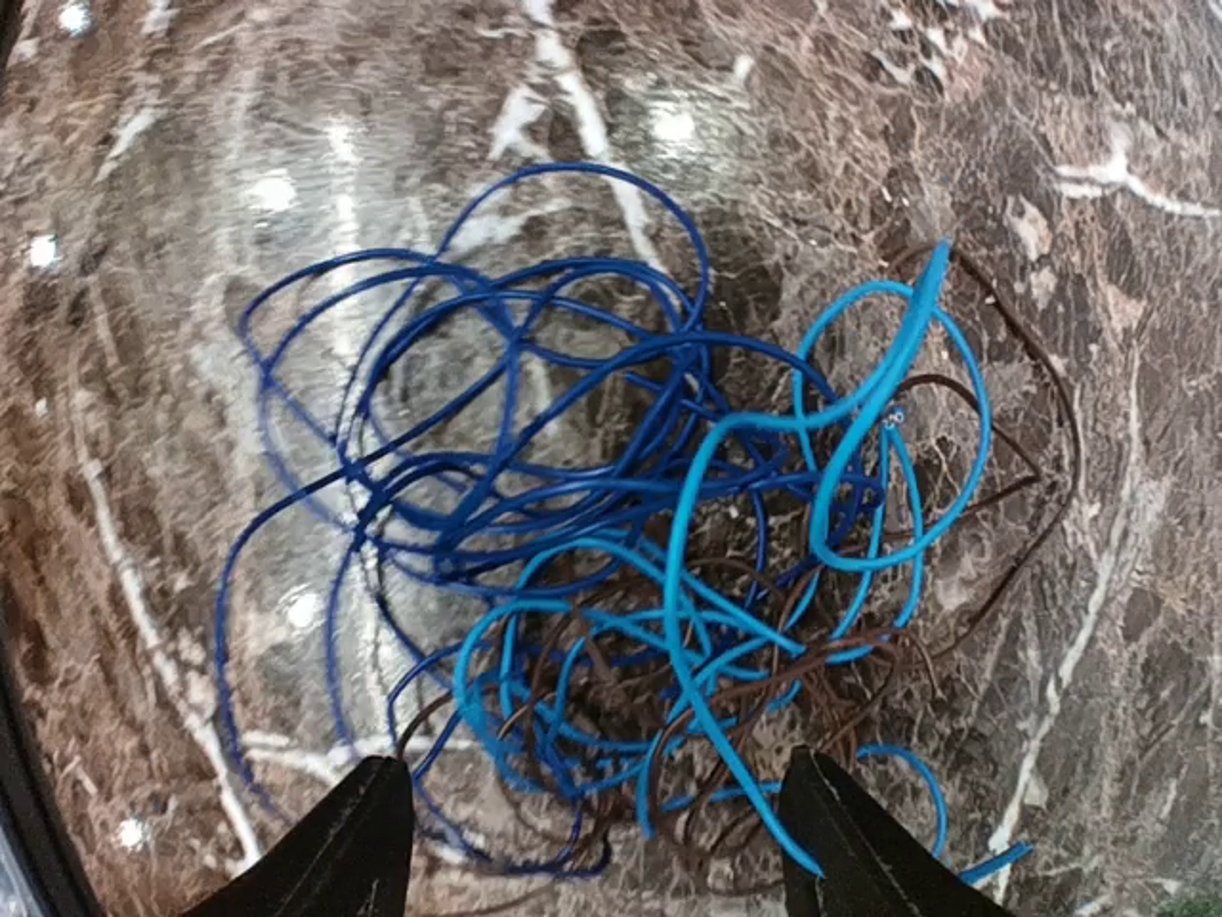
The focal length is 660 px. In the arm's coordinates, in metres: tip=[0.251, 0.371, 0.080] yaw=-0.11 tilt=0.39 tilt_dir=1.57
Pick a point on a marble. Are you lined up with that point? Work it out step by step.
Marble: at (201, 148)
Where the gripper would land: (607, 670)
Offset right in the picture ≈ -0.112 m
Offset up in the picture ≈ 0.137 m
Picture right, in the arm's axes = (cos(yaw), sin(yaw)) = (cos(-0.11), sin(-0.11)) = (0.994, -0.110)
Picture up, in the arm's axes = (-sin(yaw), cos(yaw)) = (0.110, 0.994)
Move = offset right × picture right + offset up × picture up = -0.112 × (0.994, -0.110) + 0.137 × (0.110, 0.994) = (-0.096, 0.148) m
Target = tip + move = (0.251, 0.371) + (-0.096, 0.148) = (0.155, 0.519) m
Distance to move = √((-0.096)² + 0.148²) = 0.176 m
Lined up (within 0.02 m)? 0.176 ≥ 0.02, so no
